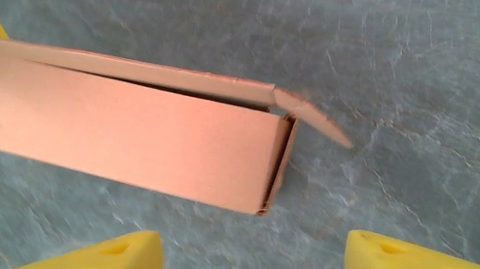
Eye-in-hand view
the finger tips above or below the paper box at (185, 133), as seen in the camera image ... below
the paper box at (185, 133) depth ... 14 cm
